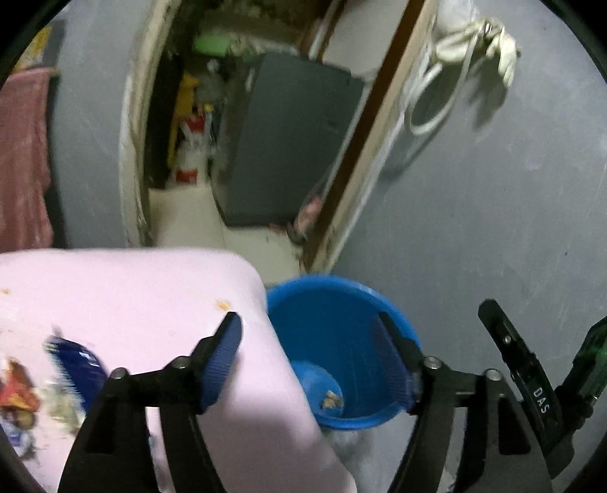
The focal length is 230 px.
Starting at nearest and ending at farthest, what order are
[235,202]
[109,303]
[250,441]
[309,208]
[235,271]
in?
[250,441], [109,303], [235,271], [235,202], [309,208]

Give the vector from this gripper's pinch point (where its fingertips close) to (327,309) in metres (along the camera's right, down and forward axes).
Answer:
(0.044, 0.070, 0.312)

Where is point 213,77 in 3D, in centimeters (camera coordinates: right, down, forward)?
(-56.0, -108.6, 103.4)

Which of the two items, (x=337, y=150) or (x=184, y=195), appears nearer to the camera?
(x=337, y=150)

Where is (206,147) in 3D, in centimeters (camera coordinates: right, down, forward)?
(-62.2, -67.9, 126.2)

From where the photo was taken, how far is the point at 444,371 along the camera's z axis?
6.5 cm

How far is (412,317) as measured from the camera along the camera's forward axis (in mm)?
718

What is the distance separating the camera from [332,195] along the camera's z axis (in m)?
0.873

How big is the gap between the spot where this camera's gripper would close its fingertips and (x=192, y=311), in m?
0.111

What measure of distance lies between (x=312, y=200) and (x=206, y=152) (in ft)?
2.536

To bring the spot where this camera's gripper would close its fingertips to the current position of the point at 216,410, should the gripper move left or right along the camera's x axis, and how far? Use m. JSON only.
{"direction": "left", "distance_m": 0.061}

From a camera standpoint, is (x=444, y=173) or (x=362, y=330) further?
(x=444, y=173)

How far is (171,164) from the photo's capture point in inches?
47.64

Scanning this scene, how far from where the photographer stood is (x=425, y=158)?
0.647 meters

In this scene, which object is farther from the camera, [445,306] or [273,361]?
[445,306]

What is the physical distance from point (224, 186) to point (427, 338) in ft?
3.517

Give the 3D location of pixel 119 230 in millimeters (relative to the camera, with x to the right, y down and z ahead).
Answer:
(-528, -72, 507)

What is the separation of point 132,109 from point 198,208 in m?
0.859

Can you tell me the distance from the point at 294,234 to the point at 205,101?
103.4 cm

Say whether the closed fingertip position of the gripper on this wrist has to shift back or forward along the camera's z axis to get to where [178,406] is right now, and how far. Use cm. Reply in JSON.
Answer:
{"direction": "back", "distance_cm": 7.8}

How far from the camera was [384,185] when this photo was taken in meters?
0.776

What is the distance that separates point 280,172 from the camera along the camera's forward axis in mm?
1007

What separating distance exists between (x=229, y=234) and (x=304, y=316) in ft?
2.553

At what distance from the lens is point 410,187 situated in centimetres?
71.5

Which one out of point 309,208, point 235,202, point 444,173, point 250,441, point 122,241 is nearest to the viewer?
point 250,441

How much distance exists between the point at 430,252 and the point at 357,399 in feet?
1.592

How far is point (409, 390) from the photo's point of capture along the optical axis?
0.065 metres
